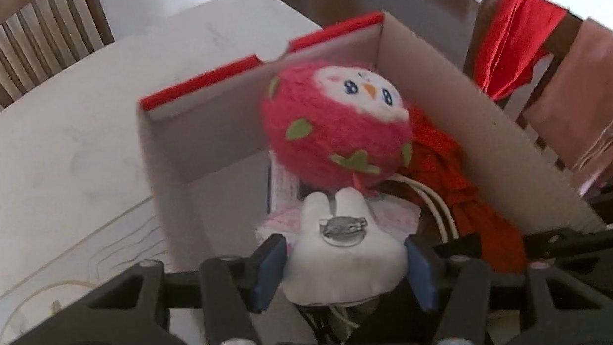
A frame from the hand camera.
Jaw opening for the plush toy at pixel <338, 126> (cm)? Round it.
About 9 cm.
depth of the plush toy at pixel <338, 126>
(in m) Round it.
About 0.20 m.
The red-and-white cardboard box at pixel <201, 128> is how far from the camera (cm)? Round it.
About 26 cm.
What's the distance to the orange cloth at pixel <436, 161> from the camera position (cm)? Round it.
About 24 cm.
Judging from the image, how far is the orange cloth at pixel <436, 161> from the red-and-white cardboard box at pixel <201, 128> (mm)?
About 175 mm.
